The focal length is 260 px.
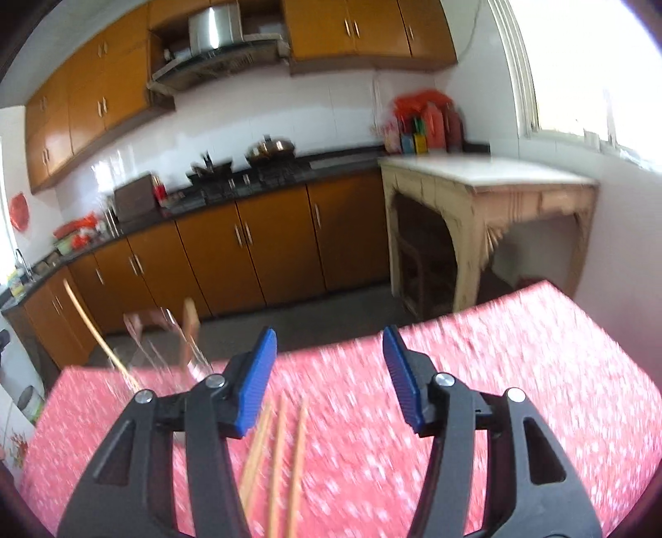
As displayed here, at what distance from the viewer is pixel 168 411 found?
0.062m

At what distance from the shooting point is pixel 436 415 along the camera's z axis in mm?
65

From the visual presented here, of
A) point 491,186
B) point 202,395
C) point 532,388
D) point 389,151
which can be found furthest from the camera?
point 389,151

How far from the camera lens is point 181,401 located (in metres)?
0.068

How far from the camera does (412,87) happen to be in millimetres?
1515

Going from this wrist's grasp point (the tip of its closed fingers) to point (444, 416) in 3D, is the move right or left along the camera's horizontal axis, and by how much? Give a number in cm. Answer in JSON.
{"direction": "right", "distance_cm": 3.3}

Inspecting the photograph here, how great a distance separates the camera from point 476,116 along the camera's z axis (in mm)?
1237

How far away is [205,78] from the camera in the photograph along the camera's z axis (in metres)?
1.172

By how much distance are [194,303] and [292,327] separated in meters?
0.655

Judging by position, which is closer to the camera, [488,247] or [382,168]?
[488,247]

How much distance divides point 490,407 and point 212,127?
195.5 centimetres

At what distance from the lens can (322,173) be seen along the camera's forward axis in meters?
1.305

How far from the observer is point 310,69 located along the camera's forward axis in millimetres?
1288

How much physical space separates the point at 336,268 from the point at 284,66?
1.470m

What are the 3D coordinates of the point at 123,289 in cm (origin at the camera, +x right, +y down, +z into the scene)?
(-138.1, 13.3, 128.6)

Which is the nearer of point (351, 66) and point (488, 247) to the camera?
point (488, 247)

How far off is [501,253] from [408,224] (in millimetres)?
732

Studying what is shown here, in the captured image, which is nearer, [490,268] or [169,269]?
[169,269]

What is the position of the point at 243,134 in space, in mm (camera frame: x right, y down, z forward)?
(-602, -946, 1522)

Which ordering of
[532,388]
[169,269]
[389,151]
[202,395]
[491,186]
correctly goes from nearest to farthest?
1. [202,395]
2. [532,388]
3. [491,186]
4. [169,269]
5. [389,151]

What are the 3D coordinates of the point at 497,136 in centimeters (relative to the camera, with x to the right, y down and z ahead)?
(100.8, -80.5, 113.5)

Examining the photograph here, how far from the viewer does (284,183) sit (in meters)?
1.231

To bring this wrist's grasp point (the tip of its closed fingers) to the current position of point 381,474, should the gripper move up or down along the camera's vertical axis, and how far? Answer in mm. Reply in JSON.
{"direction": "down", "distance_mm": 183}

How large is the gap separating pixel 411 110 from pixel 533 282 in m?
1.329

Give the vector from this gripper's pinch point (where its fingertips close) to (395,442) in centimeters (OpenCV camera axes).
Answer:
(7.4, 16.2, 10.9)

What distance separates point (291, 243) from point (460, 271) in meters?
0.914

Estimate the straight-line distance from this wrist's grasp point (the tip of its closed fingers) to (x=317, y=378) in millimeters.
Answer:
244
